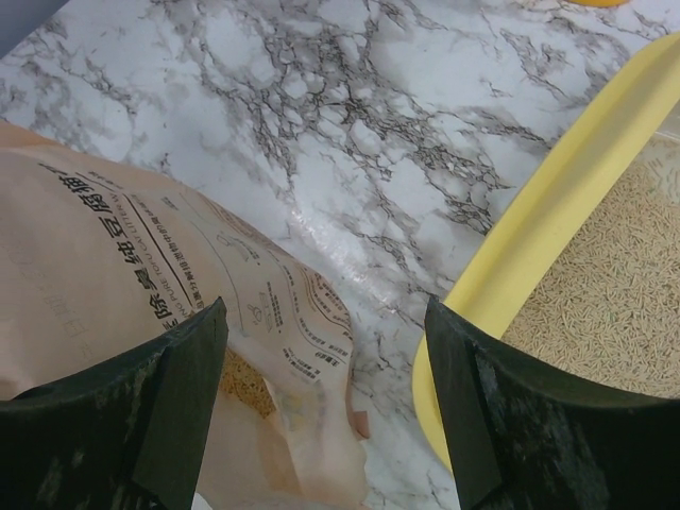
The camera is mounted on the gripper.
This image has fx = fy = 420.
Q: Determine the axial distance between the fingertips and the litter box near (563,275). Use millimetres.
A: That'd be 115 millimetres.
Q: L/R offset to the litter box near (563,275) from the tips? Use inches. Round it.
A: It comes to 7 inches to the right.
